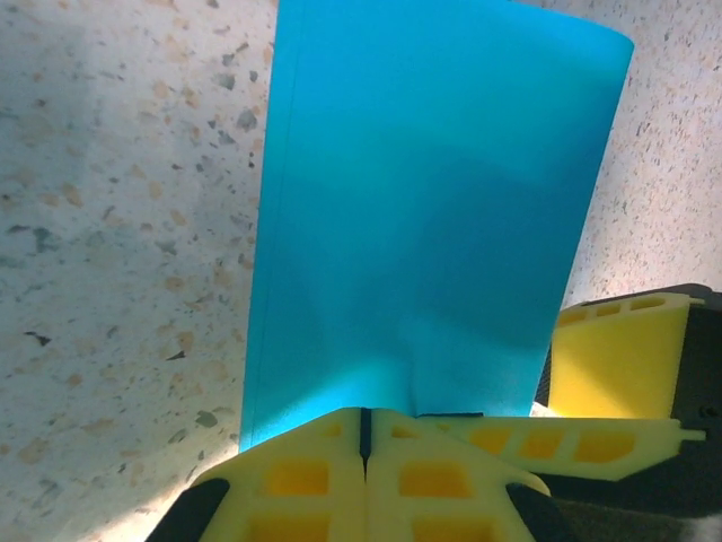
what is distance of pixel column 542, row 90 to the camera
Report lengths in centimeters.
10.0cm
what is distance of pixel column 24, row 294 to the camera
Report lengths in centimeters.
6.3cm
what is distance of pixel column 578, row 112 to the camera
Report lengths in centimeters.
10.5cm
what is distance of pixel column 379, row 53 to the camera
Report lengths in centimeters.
8.7cm
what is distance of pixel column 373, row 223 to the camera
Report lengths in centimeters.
9.8cm
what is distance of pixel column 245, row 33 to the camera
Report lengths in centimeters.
7.3cm
